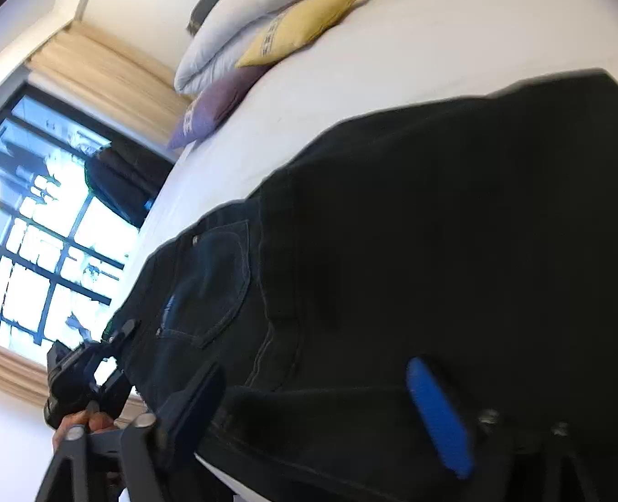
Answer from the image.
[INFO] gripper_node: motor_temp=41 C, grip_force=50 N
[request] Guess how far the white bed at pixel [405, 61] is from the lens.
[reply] 26.3 cm
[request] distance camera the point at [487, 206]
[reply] 9.8 cm
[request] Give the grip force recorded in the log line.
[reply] 50 N
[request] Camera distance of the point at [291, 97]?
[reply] 45.8 cm
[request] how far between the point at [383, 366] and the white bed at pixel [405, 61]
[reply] 32.7 cm
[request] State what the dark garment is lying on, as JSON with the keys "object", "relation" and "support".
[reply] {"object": "dark garment", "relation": "on", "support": "white bed"}
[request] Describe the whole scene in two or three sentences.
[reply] A tilted view shows a dark denim garment with a pocket and pale stitching spread over a white bed, with cushions and folded bedding at the far end. A hand holds a black gripper-like device at the garment's far edge, and parts of another black gripper show in the foreground. Behind, there is a bright paned window with beige curtains or blinds.
